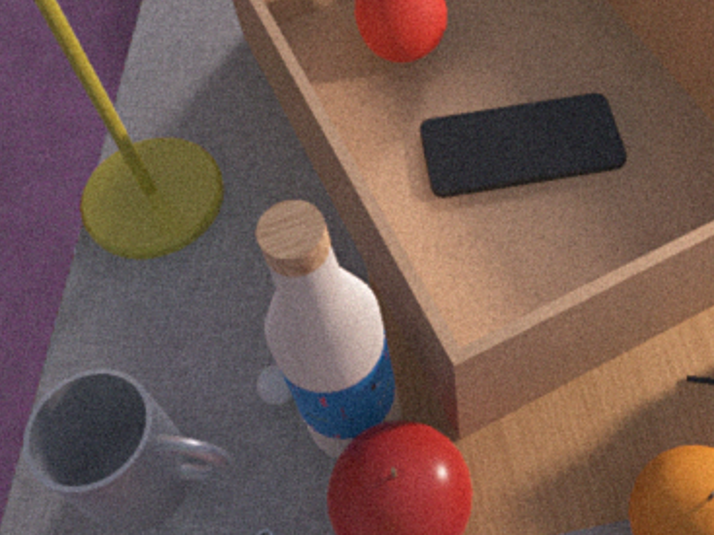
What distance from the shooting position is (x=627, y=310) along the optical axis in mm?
534

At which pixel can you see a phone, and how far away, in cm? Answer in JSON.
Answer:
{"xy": [520, 144], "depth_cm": 67.7}

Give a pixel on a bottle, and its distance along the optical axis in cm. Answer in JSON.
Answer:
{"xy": [323, 331], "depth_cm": 45.0}

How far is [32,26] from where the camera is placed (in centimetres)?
189.1

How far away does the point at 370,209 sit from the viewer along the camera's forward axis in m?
0.535

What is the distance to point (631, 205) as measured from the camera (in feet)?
2.128

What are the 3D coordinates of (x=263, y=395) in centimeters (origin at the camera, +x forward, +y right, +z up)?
(60.0, -5.8, -8.1)

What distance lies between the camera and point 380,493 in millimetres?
500

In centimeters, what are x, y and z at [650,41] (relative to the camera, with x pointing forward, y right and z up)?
(71.0, 24.1, 18.5)

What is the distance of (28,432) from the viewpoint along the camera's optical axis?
20.87 inches

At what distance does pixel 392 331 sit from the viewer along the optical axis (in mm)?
628

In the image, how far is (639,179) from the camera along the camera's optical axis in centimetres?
65.8
